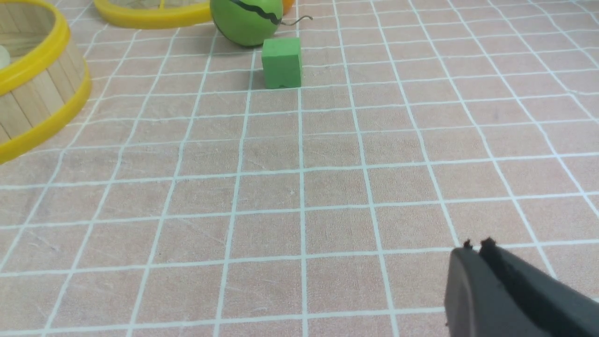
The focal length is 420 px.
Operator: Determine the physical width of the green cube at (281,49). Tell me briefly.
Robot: 0.037 m wide.
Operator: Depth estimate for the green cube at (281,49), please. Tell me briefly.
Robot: Close to 0.405 m.
